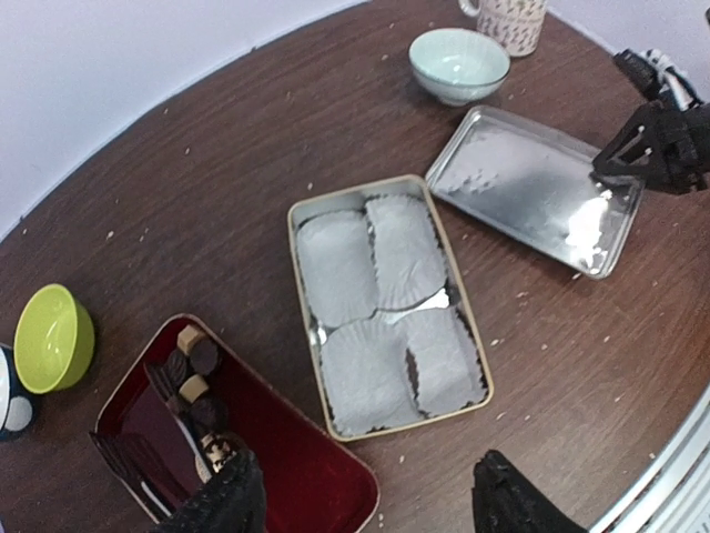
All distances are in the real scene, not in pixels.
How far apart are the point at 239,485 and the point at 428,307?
24.1 cm

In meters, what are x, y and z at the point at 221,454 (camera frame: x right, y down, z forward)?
(-0.121, 0.150, 0.275)

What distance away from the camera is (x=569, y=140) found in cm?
34.3

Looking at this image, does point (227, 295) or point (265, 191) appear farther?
point (265, 191)

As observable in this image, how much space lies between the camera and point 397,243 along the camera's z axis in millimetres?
318

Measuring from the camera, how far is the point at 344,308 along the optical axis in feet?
1.02

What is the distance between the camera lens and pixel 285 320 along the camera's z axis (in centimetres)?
31.9

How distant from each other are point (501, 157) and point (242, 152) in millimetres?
285

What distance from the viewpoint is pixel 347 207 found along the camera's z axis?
327 mm

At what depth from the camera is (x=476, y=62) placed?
378mm

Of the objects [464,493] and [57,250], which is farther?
[57,250]

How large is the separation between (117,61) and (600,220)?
62.1cm

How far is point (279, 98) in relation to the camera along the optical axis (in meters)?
0.42

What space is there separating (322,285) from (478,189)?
0.576ft

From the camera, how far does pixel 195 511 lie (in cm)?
6.1

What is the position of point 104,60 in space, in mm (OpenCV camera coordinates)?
(-353, -294, 365)

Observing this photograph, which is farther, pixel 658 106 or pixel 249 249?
pixel 249 249
